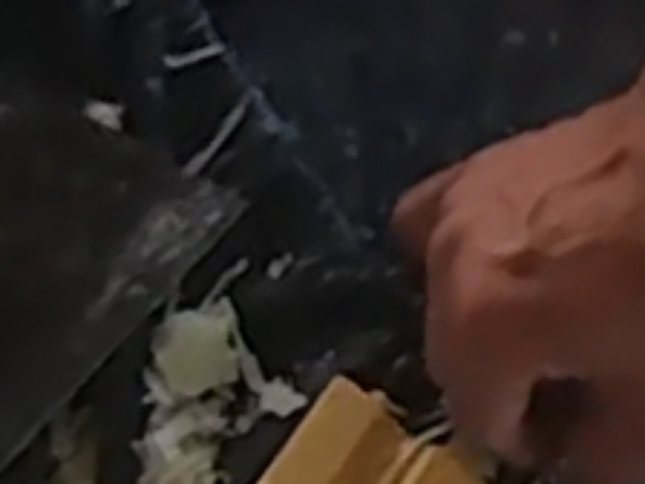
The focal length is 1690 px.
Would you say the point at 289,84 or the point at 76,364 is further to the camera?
the point at 289,84

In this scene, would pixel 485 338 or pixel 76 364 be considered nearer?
pixel 485 338

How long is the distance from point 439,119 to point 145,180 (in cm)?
89.9

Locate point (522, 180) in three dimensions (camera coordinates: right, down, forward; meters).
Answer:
(0.057, -0.018, 0.490)

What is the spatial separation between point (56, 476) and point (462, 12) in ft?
3.236

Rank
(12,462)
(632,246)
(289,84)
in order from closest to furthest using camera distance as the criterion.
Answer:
(632,246) < (12,462) < (289,84)

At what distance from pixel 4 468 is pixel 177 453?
5.5 centimetres

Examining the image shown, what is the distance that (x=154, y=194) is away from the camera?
548 mm

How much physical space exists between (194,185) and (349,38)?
0.913m

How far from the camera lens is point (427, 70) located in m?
1.446

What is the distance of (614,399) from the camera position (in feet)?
1.579

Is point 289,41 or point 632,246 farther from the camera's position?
point 289,41

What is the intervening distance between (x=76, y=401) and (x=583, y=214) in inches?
6.74

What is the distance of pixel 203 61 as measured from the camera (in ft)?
1.859

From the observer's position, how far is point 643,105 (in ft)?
1.595

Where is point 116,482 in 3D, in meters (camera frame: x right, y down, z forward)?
(-0.065, 0.076, 0.525)

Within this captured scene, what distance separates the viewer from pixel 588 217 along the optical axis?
0.472 meters

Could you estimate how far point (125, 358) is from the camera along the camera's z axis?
0.535 meters

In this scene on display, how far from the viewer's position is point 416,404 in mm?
536

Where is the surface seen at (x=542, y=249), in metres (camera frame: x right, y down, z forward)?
(0.060, 0.002, 0.470)

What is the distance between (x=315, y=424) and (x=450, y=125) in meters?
0.933

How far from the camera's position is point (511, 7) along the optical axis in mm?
1458

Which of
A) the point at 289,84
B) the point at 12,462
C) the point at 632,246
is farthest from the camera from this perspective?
the point at 289,84
